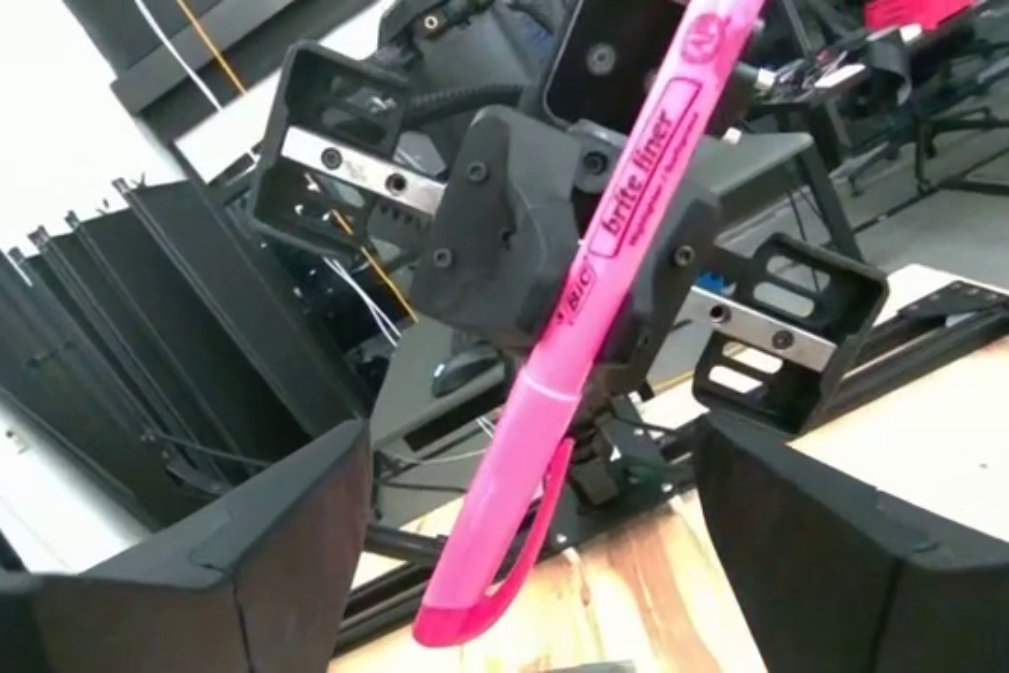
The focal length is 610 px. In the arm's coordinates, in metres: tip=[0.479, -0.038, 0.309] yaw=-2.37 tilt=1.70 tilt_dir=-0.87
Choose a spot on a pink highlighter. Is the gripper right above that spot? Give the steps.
Pink highlighter: at (595, 298)
Going straight down, the gripper lands at: (541, 454)
Gap right in the picture ≈ 0.021 m
Gap up in the picture ≈ -0.009 m, after correcting for the viewing angle (in raw pixels, the point is above the landing spot)
Picture right, in the arm's axes = (cos(yaw), sin(yaw)) = (cos(-2.37), sin(-2.37)) = (-0.717, -0.697)
Picture up, in the arm's axes = (-sin(yaw), cos(yaw)) = (0.697, -0.717)
Move = gap right · picture right + gap up · picture up = 0.021 · (-0.717, -0.697) + (-0.009) · (0.697, -0.717) = (-0.021, -0.008) m
Goal = tip + move = (0.479, -0.038) + (-0.021, -0.008) = (0.458, -0.046) m
Distance to move = √((-0.021)² + (-0.008)²) = 0.022 m
Lined up (within 0.02 m)? 0.022 ≥ 0.02, so no
